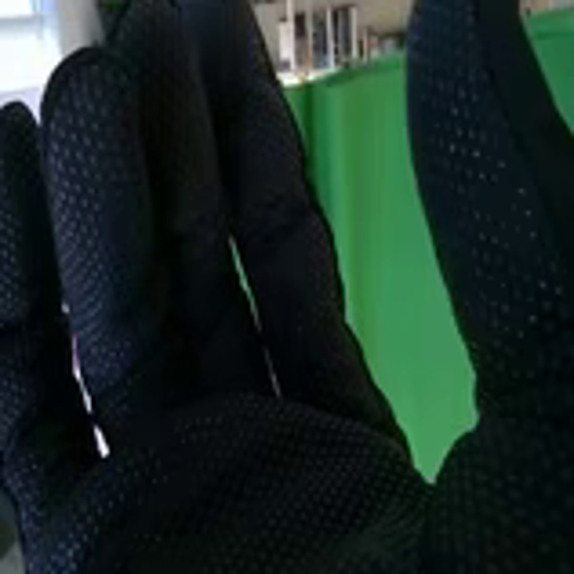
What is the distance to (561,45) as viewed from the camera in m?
0.859

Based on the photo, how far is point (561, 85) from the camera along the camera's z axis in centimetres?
87.0

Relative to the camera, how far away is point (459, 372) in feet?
3.379

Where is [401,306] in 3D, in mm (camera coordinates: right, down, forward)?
(274, 25, 1027)

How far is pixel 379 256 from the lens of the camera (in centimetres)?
101.0

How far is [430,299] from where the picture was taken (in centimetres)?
101.4

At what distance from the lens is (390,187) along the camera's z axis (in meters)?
0.978

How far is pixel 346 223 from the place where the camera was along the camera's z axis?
98.9cm

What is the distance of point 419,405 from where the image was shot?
1058mm

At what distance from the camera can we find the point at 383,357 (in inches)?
41.53
